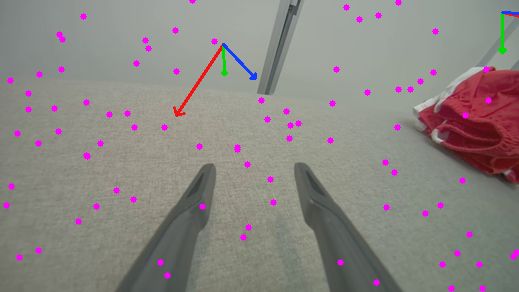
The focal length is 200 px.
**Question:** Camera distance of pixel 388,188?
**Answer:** Approx. 7.1 inches

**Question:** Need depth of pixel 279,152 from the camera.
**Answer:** Approx. 7.3 inches

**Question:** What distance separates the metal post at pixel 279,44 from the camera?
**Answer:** Approx. 22.1 inches

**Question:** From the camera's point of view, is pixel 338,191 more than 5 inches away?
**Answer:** Yes

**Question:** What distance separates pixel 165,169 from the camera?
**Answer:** Approx. 5.4 inches

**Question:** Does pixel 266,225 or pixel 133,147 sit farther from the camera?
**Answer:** Pixel 133,147

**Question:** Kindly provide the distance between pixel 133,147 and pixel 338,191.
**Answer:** Approx. 6.5 inches

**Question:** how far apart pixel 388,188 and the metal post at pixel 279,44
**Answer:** Approx. 20.4 inches

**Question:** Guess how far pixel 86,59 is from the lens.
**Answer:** Approx. 16.9 inches

